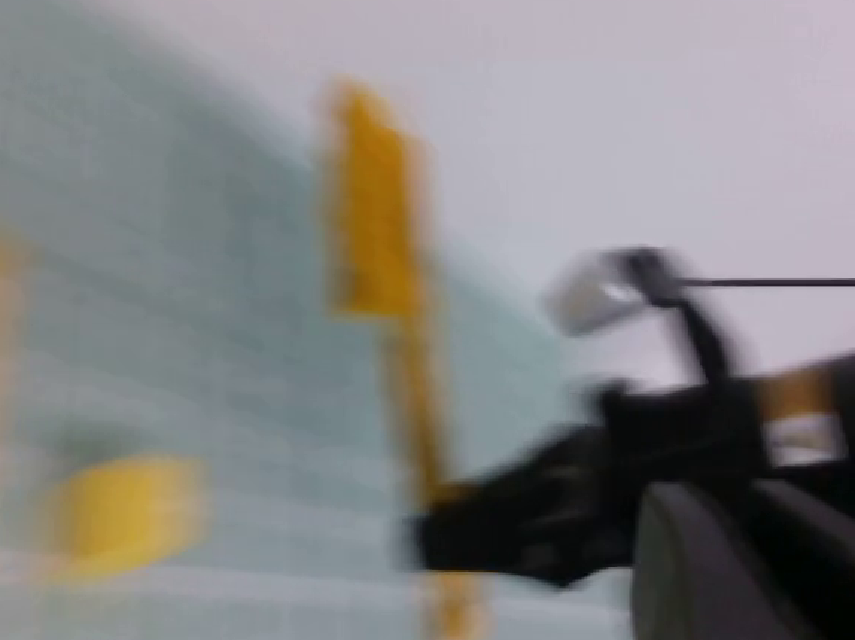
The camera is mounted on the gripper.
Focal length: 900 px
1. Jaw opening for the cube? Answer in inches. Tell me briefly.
Around 2.2 inches across.
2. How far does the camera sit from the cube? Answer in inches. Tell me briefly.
17.9 inches from the camera.
